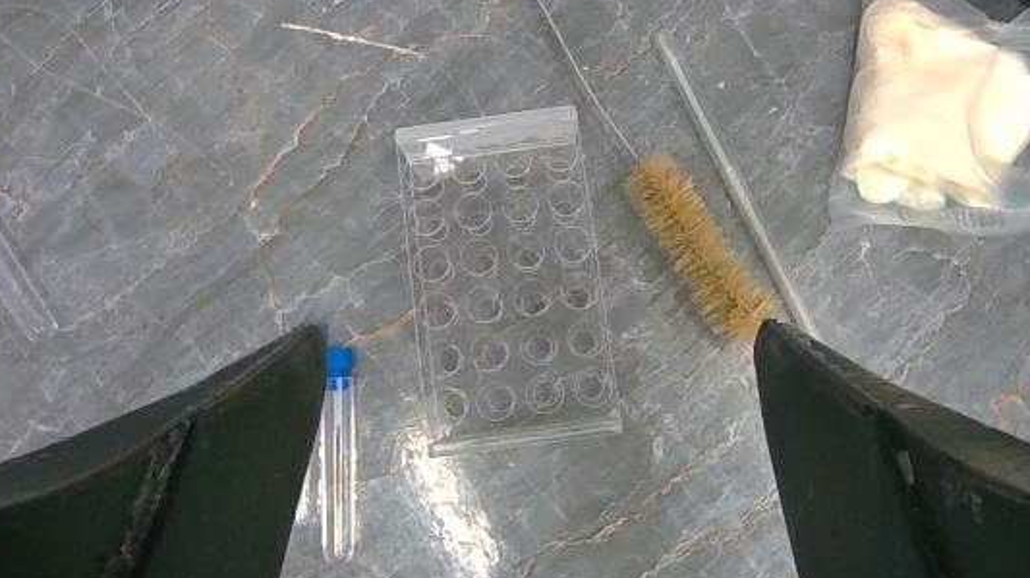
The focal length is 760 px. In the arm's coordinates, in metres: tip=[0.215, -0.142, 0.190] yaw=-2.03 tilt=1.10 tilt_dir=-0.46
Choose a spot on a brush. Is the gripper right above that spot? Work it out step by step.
Brush: pixel (733, 300)
Where the gripper would land: (550, 386)
Error right in the picture ≈ 0.076 m
Error up in the picture ≈ 0.033 m
Picture right, in the arm's axes = (cos(yaw), sin(yaw)) = (cos(-2.03), sin(-2.03)) = (-0.443, -0.896)
Picture up, in the arm's axes = (-sin(yaw), cos(yaw)) = (0.896, -0.443)
Move = error right × picture right + error up × picture up = 0.076 × (-0.443, -0.896) + 0.033 × (0.896, -0.443) = (-0.004, -0.083) m
New position = tip + move = (0.215, -0.142) + (-0.004, -0.083) = (0.211, -0.225) m
Length of the move = √((-0.004)² + (-0.083)²) = 0.083 m
Lined up (within 0.02 m)? 0.083 ≥ 0.02, so no
